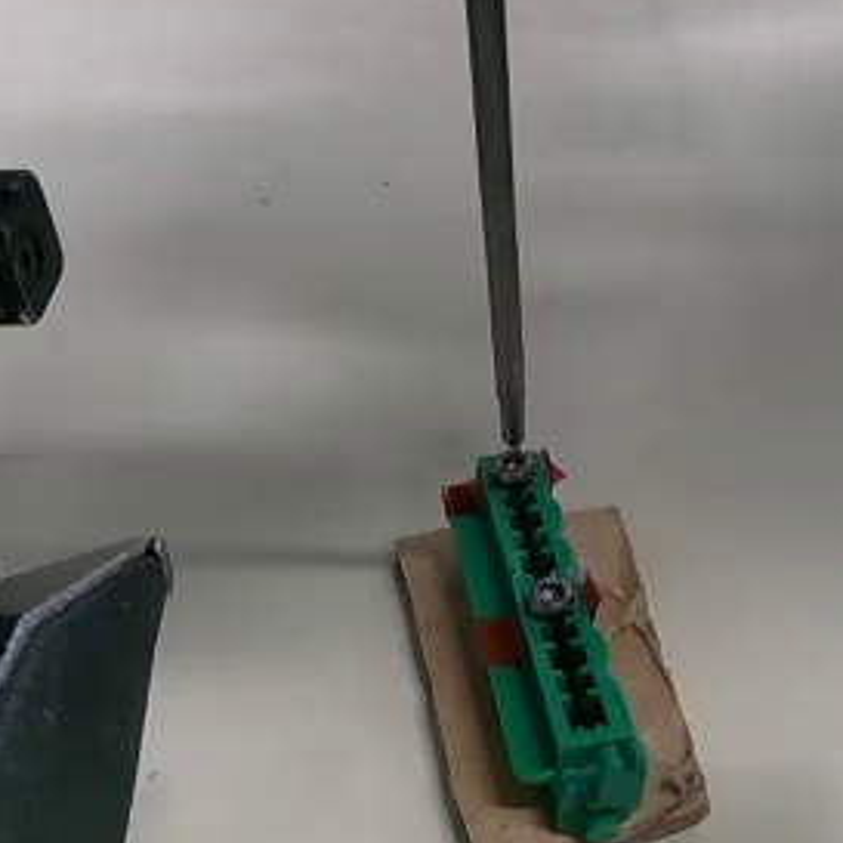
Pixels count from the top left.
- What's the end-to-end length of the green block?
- 4.7 centimeters, roughly.
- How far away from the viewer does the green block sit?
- It's 12.3 centimeters away.
